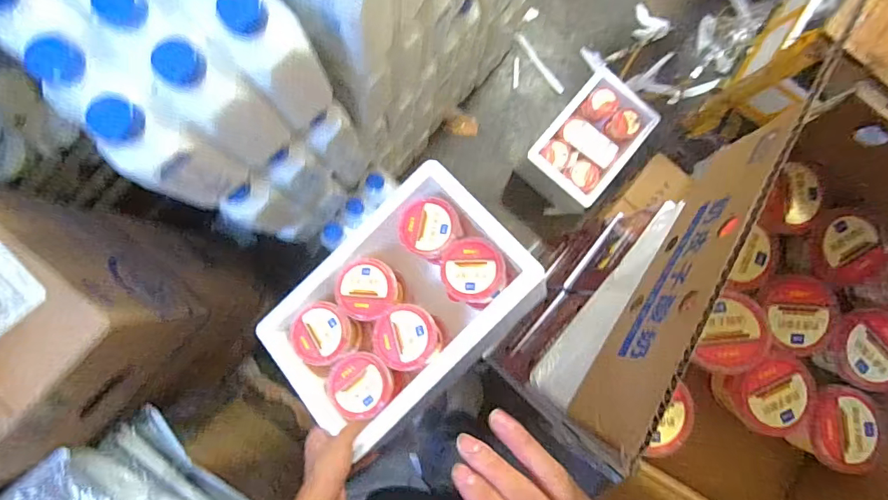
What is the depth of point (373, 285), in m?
0.631
